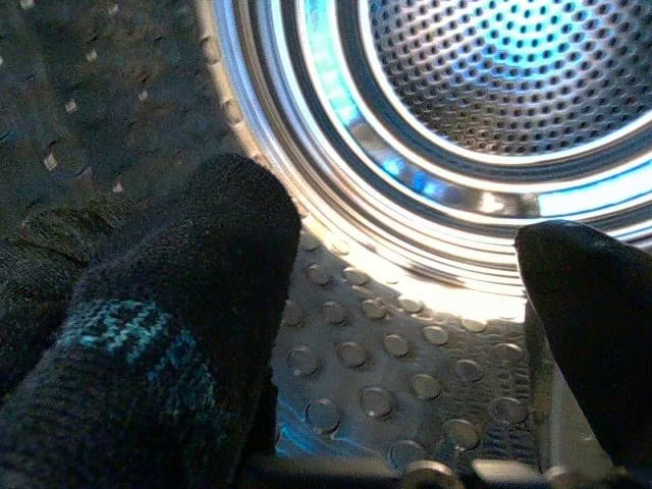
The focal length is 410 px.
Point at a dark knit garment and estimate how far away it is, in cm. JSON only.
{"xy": [153, 358], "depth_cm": 5.6}
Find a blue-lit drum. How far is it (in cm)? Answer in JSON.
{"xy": [488, 82], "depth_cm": 42.8}
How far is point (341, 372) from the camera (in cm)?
30.7
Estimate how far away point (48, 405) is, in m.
0.050
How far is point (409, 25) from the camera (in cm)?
43.2
